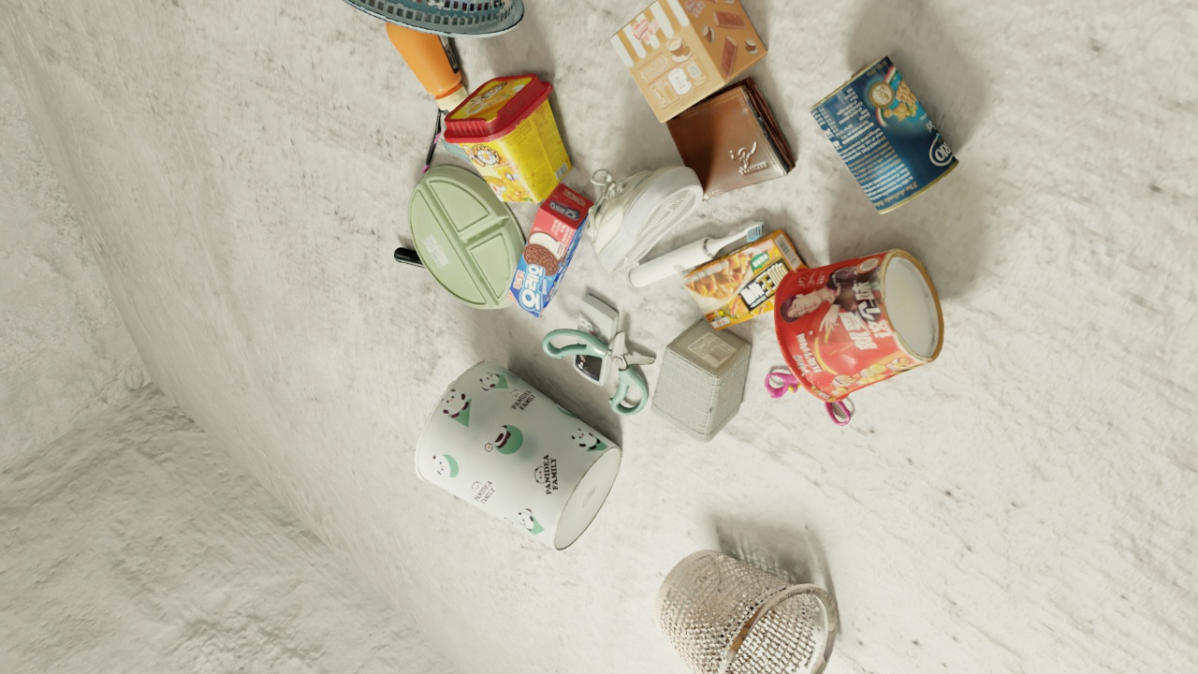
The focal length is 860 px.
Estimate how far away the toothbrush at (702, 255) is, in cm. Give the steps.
Edge pixels: (630, 281), (764, 225)
Real size across the line of sight ≈ 16.6 cm
Size in pixels = sqrt((764 - 630)^2 + (281 - 225)^2) = 145 px
Distance = focal length * real size / size in pixels = 860 * 16.6 / 145 = 98.5 cm
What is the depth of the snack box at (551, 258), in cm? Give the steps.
Edge pixels: (572, 189), (524, 310)
Real size across the line of sight ≈ 17.1 cm
Size in pixels = sqrt((572 - 524)^2 + (310 - 189)^2) = 130 px
Distance = focal length * real size / size in pixels = 860 * 17.1 / 130 = 113.1 cm
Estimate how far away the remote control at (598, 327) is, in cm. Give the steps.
Edge pixels: (602, 297), (590, 381)
Real size across the line of sight ≈ 11.9 cm
Size in pixels = sqrt((602 - 590)^2 + (381 - 297)^2) = 85 px
Distance = focal length * real size / size in pixels = 860 * 11.9 / 85 = 120.4 cm
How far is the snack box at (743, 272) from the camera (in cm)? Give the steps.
Edge pixels: (697, 305), (801, 257)
Real size across the line of sight ≈ 12.6 cm
Size in pixels = sqrt((801 - 697)^2 + (305 - 257)^2) = 115 px
Distance = focal length * real size / size in pixels = 860 * 12.6 / 115 = 94.2 cm
